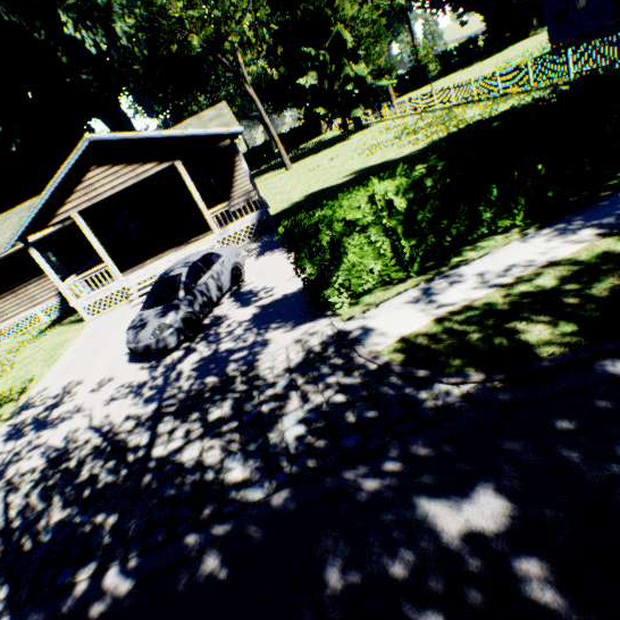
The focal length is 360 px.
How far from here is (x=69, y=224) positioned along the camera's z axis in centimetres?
1953

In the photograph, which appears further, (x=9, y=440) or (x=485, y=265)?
(x=9, y=440)

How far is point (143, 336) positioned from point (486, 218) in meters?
8.57

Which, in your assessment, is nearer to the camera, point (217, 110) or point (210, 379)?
point (210, 379)

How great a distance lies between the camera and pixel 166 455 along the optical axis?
6.15 m

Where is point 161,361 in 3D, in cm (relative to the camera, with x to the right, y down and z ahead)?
(-398, 137, 962)

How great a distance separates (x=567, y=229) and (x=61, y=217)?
17.5 m

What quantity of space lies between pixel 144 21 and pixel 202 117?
1009 cm

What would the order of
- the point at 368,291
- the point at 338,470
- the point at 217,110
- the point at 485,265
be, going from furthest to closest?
1. the point at 217,110
2. the point at 368,291
3. the point at 485,265
4. the point at 338,470

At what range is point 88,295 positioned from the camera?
54.2 ft

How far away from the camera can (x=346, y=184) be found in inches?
733

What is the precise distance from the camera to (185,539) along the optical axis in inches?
184

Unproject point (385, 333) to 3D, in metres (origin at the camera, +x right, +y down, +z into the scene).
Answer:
(1.32, 0.39, 6.48)

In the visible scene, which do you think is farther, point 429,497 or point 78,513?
point 78,513

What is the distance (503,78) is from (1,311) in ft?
107

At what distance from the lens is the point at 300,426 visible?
5.51 m

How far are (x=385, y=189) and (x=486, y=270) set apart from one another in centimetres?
242

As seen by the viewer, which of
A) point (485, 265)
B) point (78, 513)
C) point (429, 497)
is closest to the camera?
point (429, 497)

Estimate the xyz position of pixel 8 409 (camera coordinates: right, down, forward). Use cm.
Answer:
(-973, 319, 1142)

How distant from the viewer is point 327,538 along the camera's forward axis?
4.00m

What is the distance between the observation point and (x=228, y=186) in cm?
2035

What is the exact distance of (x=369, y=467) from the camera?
14.8 ft

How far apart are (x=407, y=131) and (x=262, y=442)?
25420 millimetres
